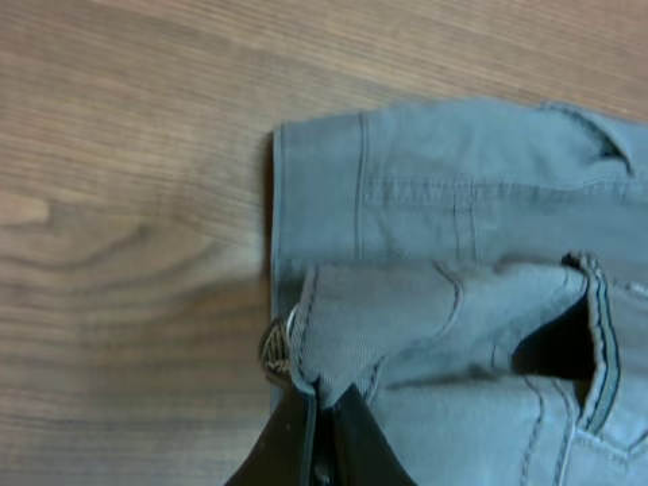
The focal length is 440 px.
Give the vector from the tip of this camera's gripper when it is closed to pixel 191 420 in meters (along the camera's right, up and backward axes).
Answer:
(-0.054, -0.039, -0.084)

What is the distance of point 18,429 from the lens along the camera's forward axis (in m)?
0.17

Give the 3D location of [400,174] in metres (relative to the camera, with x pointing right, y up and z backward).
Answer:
(0.035, 0.031, -0.202)

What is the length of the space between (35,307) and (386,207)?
0.496 ft

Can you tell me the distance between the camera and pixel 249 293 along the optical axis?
0.620 feet

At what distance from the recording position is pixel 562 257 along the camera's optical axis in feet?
0.69

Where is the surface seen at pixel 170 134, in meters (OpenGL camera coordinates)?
(-0.066, 0.047, -0.190)

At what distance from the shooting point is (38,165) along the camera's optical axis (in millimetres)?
178

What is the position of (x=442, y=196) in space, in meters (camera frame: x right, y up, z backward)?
(0.055, 0.022, -0.205)

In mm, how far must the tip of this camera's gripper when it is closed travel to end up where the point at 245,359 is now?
98

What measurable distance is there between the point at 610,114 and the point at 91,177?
26.4 cm

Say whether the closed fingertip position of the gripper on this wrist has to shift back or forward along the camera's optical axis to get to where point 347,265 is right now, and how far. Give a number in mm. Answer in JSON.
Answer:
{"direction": "forward", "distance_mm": 98}

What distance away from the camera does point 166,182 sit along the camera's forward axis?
0.19 metres

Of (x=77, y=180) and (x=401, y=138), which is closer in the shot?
(x=77, y=180)

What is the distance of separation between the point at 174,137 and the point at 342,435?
6.28 inches

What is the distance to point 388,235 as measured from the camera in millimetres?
200

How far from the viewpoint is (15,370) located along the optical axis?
0.17 metres

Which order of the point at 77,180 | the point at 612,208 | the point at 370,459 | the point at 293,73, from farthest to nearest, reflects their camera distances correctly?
the point at 612,208
the point at 293,73
the point at 77,180
the point at 370,459

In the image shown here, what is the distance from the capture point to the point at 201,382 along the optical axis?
18.1cm

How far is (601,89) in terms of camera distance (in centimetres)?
23.9

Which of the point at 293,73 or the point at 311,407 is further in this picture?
the point at 293,73

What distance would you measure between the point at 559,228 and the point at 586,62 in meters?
0.10

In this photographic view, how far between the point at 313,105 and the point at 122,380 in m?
0.14

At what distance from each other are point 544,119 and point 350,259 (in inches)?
4.88

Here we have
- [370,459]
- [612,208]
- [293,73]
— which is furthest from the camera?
[612,208]

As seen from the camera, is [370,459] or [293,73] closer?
[370,459]

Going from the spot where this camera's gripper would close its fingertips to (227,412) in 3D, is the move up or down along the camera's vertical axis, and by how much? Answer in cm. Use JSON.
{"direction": "down", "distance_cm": 3.6}
